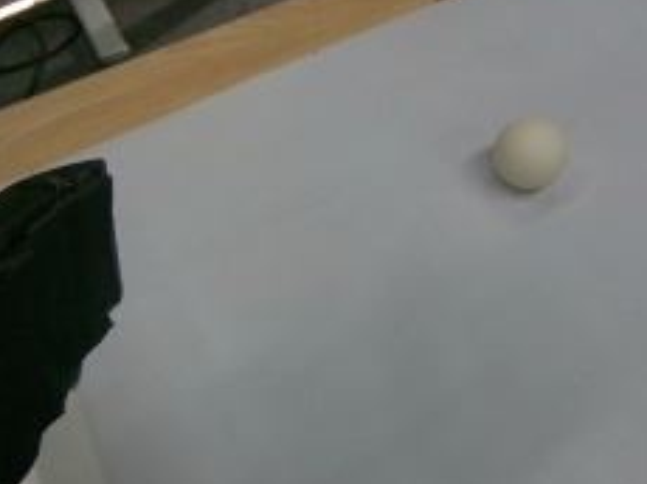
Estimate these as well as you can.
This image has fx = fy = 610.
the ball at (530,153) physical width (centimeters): 4.0
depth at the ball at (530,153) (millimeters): 326
